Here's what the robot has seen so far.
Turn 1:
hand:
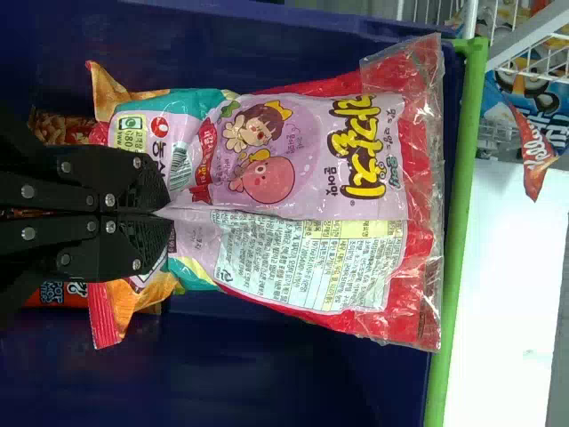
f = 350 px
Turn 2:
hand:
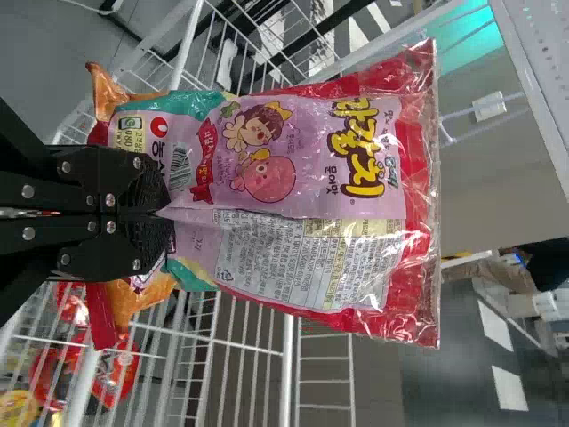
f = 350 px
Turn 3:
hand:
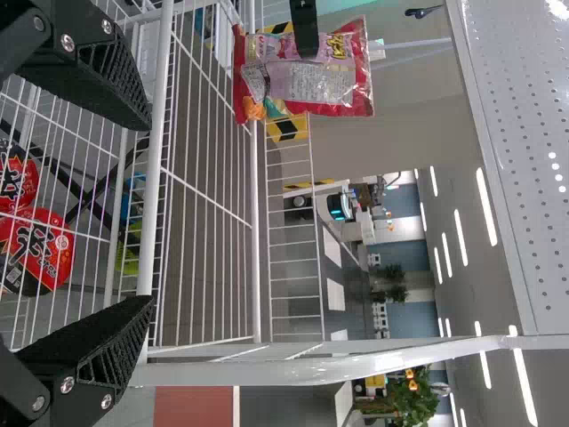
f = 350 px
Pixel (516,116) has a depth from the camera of 0.49 m.
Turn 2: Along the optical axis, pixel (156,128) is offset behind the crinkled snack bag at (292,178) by 0.03 m.
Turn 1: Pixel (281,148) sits 0.13 m from the camera.
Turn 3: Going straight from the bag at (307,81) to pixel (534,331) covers 0.44 m.
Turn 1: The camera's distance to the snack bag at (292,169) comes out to 0.13 m.
